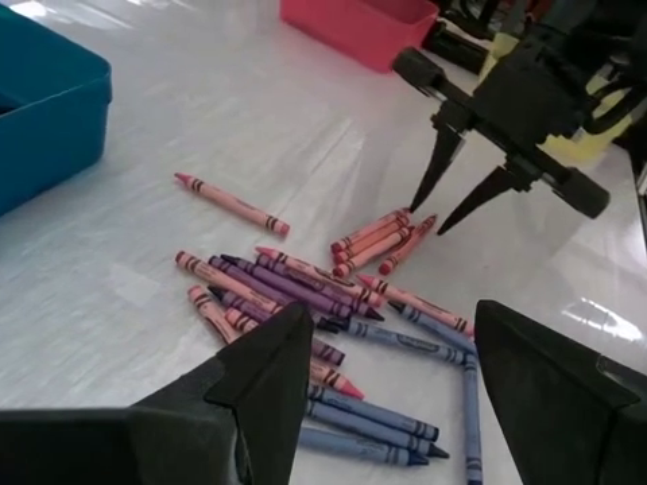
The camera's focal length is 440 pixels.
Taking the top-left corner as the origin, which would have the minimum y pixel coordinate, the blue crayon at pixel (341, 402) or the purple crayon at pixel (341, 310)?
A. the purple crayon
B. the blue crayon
A
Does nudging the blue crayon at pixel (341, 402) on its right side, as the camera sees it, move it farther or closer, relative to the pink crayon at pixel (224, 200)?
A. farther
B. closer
B
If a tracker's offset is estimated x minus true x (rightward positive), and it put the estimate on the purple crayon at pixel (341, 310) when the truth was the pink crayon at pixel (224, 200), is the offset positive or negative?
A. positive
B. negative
A
